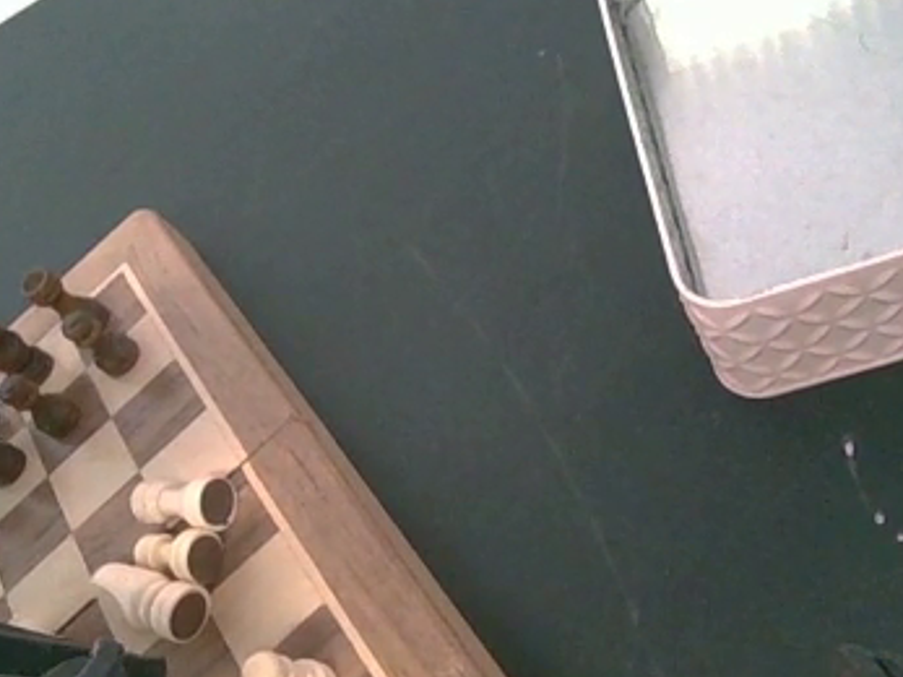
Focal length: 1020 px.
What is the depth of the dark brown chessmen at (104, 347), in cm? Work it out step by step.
Physical size ≈ 2.9 cm
Edges: (62, 322), (134, 365)
Apparent size = √((134 − 62)² + (365 − 322)²) = 84 px
Depth = focal length × physical size / apparent size = 1020 × 2.9 / 84 = 35.2 cm
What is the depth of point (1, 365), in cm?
36.9
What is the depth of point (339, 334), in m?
0.36
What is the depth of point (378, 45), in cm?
43.4
